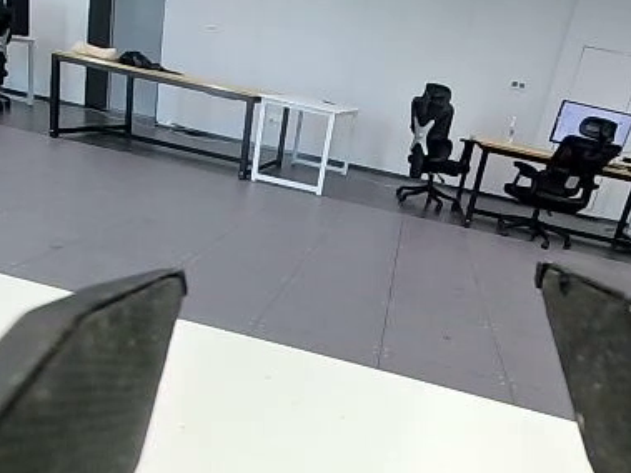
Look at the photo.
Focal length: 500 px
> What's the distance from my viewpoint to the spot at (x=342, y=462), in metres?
Roughly 0.285 m.
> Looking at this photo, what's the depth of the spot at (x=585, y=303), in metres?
I'd estimate 0.078 m.
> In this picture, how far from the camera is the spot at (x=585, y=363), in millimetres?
Depth: 78 mm.
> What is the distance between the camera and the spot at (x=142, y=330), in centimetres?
Close to 9.0 cm.
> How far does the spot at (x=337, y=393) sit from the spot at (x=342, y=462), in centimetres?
It's about 5.7 cm.
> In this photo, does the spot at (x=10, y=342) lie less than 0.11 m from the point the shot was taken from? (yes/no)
yes
